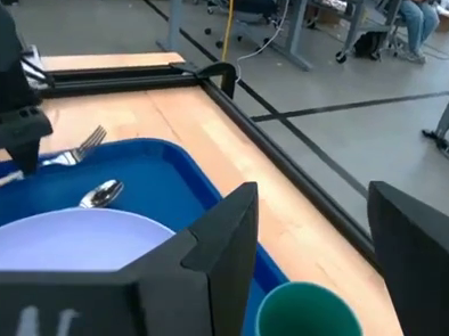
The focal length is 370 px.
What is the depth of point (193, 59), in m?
3.022
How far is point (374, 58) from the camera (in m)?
4.101
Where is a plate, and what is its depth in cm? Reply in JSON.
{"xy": [75, 239], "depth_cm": 37.4}
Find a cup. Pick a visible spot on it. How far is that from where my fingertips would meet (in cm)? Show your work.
Where the fingertips would meet: at (312, 195), depth ≈ 10.9 cm
Cup: at (303, 311), depth ≈ 29.4 cm
Forward = object depth - fingertip depth = 29.4 - 10.9 = 18.5 cm
Right of the fingertips ≈ 1.1 cm
Down from the fingertips ≈ 12.5 cm
Straight-line distance = √(forward² + right² + down²) = √(18.5² + 1.1² + 12.5²) = 22.4 cm
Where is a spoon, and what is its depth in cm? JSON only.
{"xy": [98, 198], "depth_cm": 43.4}
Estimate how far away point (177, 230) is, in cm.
43.7
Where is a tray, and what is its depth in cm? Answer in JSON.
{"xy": [169, 194], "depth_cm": 48.7}
